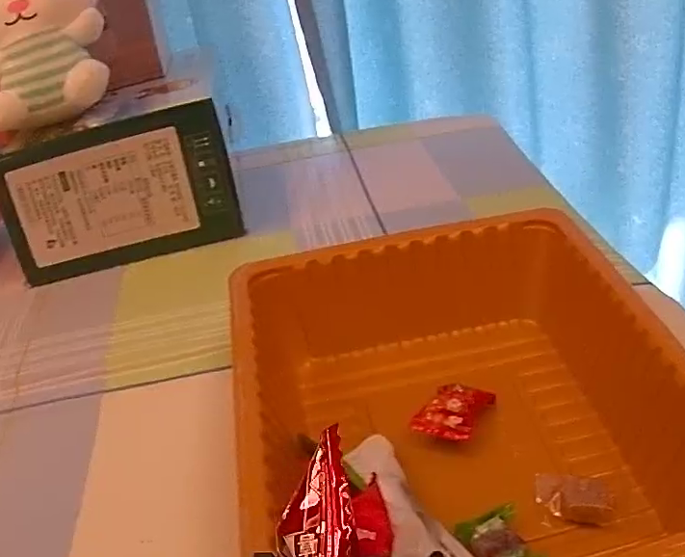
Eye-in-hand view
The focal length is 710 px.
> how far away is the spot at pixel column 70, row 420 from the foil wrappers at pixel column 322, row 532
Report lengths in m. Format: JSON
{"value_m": 0.367}
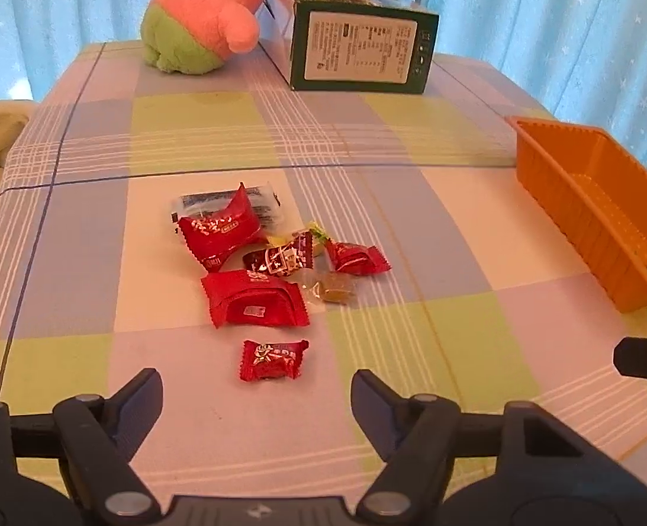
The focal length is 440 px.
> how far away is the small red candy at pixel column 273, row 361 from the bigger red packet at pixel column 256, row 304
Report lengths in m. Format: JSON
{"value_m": 0.043}
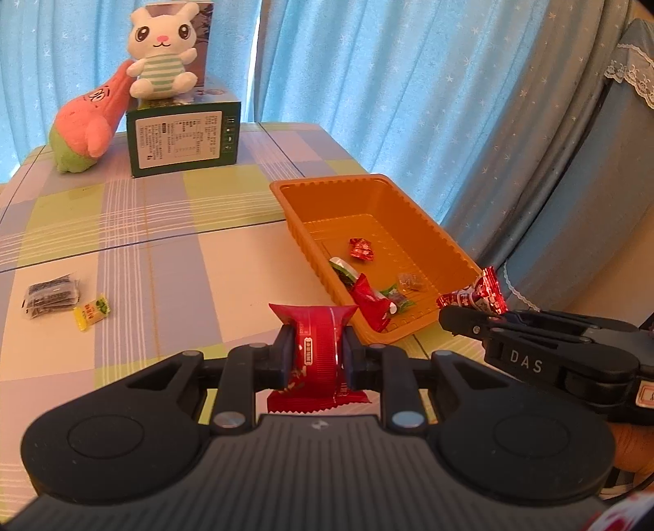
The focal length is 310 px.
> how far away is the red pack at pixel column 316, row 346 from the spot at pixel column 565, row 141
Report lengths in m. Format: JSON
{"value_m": 1.289}
